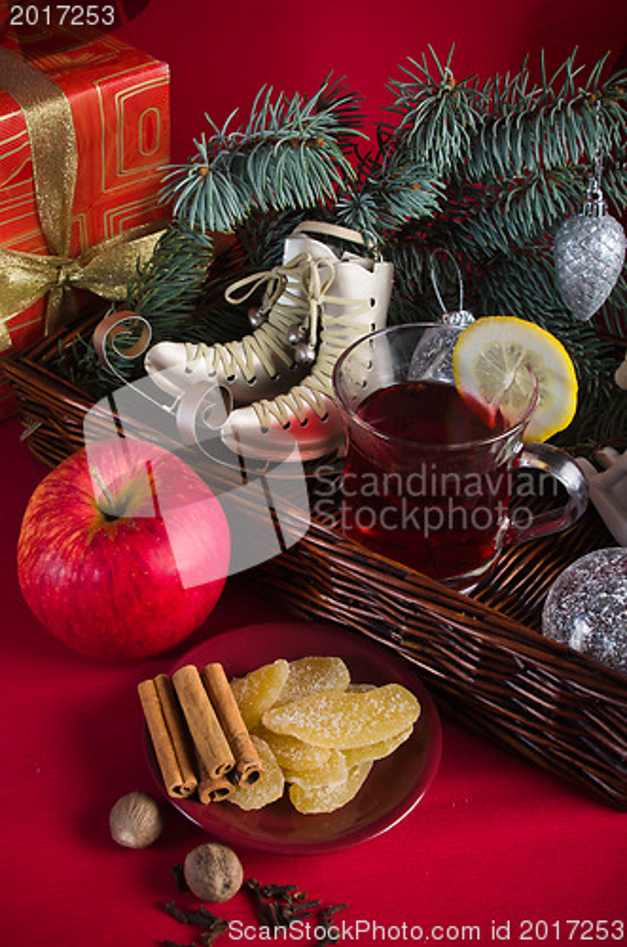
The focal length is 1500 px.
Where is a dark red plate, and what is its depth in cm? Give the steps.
Position in the image: (381, 781)
Opposite edges: (290, 622), (343, 845)
Span in pixels = √((343 − 290)² + (845 − 622)²) = 229 px
True span ≈ 8.5 cm
Distance = focal length × true span ÷ span in pixels = 1500 × 8.5 ÷ 229 = 55.7 cm
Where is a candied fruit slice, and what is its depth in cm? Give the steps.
Position in the image: (347, 716)
Opposite edges: (264, 724), (419, 709)
Span in pixels = √((419 − 264)² + (724 − 709)²) = 156 px
True span ≈ 5.9 cm
Distance = focal length × true span ÷ span in pixels = 1500 × 5.9 ÷ 156 = 56.7 cm
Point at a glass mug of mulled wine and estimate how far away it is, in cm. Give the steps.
Position in the image: (438, 459)
Opposite edges: (353, 345), (502, 548)
Span in pixels = √((502 − 353)² + (548 − 345)²) = 252 px
True span ≈ 10.2 cm
Distance = focal length × true span ÷ span in pixels = 1500 × 10.2 ÷ 252 = 60.7 cm
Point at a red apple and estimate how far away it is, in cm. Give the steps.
Position in the image: (122, 550)
Opposite edges: (101, 658), (144, 442)
Span in pixels = √((144 − 101)² + (658 − 442)²) = 220 px
True span ≈ 8.8 cm
Distance = focal length × true span ÷ span in pixels = 1500 × 8.8 ÷ 220 = 60.0 cm
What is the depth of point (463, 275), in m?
0.714
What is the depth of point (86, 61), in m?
0.712
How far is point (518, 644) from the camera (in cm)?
55.3
